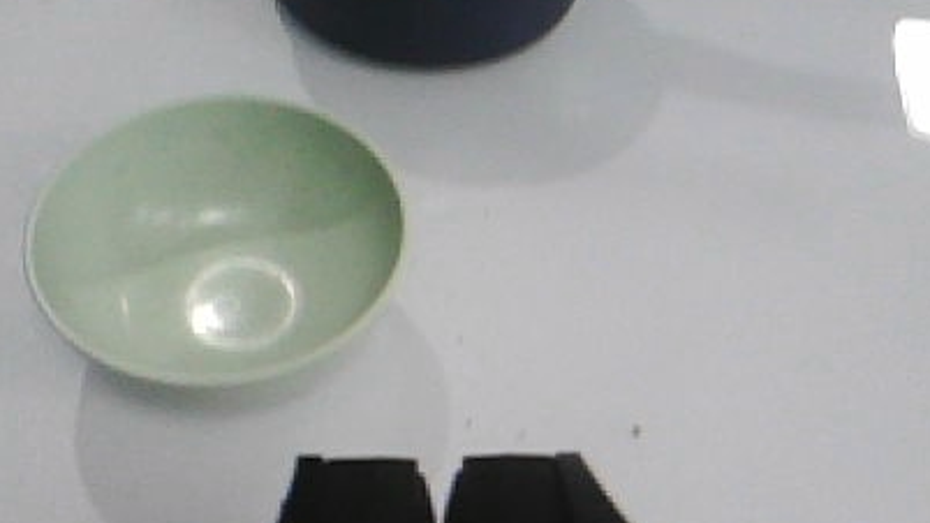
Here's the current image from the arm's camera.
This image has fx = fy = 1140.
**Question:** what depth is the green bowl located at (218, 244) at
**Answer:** 18.8 in

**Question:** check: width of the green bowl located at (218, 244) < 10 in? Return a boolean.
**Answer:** true

